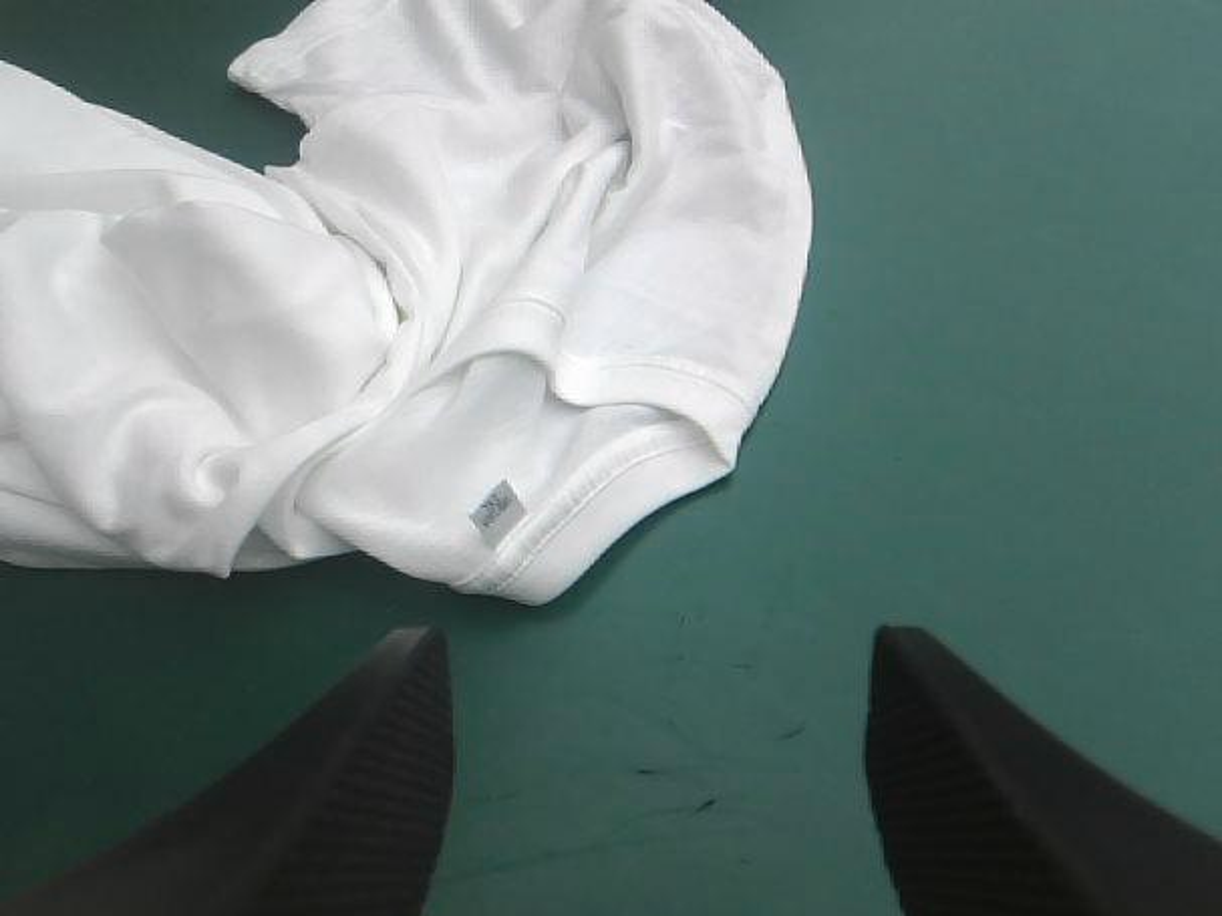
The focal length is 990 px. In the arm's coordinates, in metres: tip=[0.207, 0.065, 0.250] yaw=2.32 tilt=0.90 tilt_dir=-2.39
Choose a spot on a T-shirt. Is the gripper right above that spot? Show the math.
T-shirt: at (405, 302)
Where the gripper would land: (636, 886)
Error right in the picture: about -0.088 m
Error up in the picture: about 0.193 m
Picture right, in the arm's axes = (cos(yaw), sin(yaw)) = (cos(2.32), sin(2.32)) = (-0.681, 0.732)
Picture up, in the arm's axes = (-sin(yaw), cos(yaw)) = (-0.732, -0.681)
Move = error right * picture right + error up * picture up = -0.088 * (-0.681, 0.732) + 0.193 * (-0.732, -0.681) = (-0.081, -0.196) m
New position = tip + move = (0.207, 0.065) + (-0.081, -0.196) = (0.126, -0.131) m
Length of the move = sqrt((-0.081)^2 + (-0.196)^2) = 0.212 m
Lined up (within 0.02 m)? 0.212 >= 0.02, so no
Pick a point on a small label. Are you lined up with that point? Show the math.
Small label: at (494, 510)
Where the gripper would land: (636, 886)
Error right in the picture: about -0.048 m
Error up in the picture: about 0.109 m
Picture right, in the arm's axes = (cos(yaw), sin(yaw)) = (cos(2.32), sin(2.32)) = (-0.681, 0.732)
Picture up, in the arm's axes = (-sin(yaw), cos(yaw)) = (-0.732, -0.681)
Move = error right * picture right + error up * picture up = -0.048 * (-0.681, 0.732) + 0.109 * (-0.732, -0.681) = (-0.047, -0.109) m
New position = tip + move = (0.207, 0.065) + (-0.047, -0.109) = (0.160, -0.044) m
Length of the move = sqrt((-0.047)^2 + (-0.109)^2) = 0.119 m
Lined up (within 0.02 m)? 0.119 >= 0.02, so no
